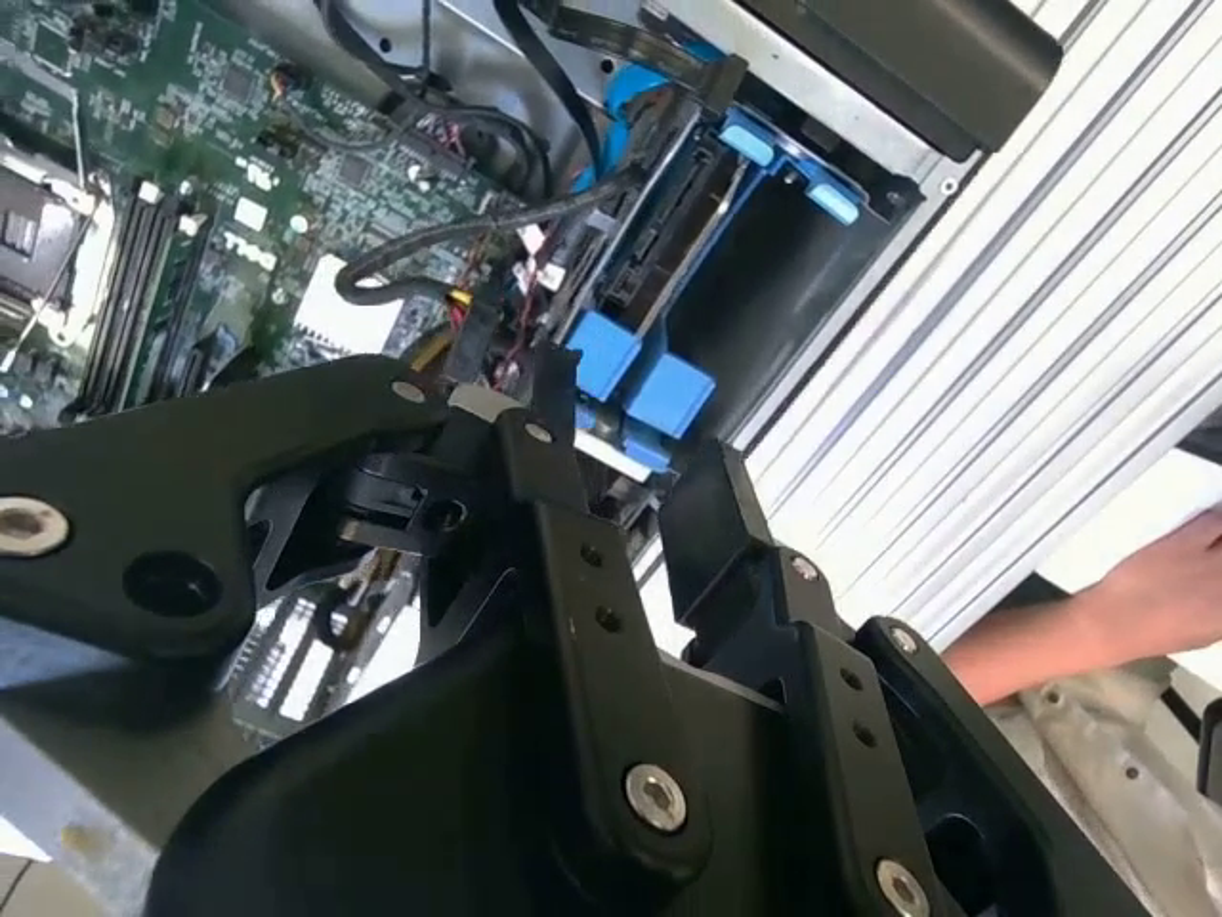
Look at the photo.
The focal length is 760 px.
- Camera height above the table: 15.2 inches
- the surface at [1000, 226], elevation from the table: 0.0 inches
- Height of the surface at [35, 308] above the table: 0.9 inches
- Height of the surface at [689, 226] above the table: 5.5 inches
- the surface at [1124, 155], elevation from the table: 0.0 inches
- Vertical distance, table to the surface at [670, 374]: 5.8 inches
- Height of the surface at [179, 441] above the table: 12.6 inches
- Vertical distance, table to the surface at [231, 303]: 0.8 inches
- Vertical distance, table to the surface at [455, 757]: 13.4 inches
